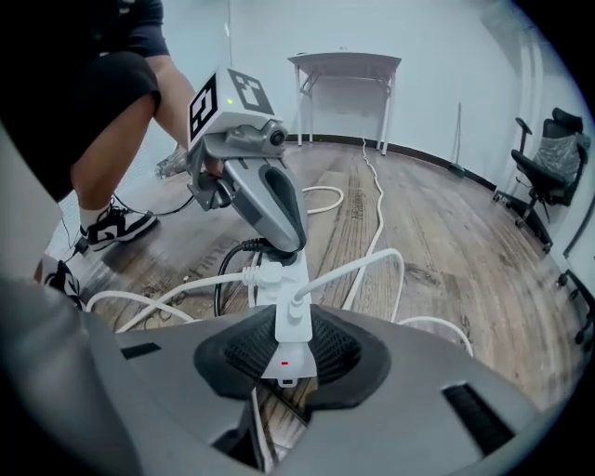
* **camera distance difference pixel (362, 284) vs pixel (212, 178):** 0.031 m
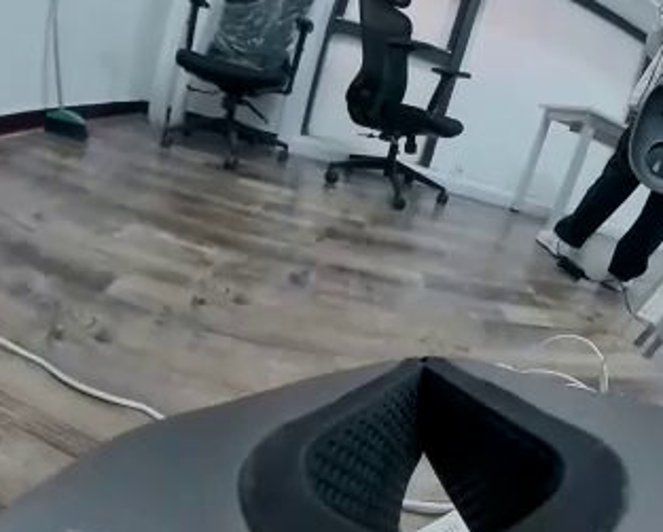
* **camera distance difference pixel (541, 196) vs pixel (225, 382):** 1.741 m
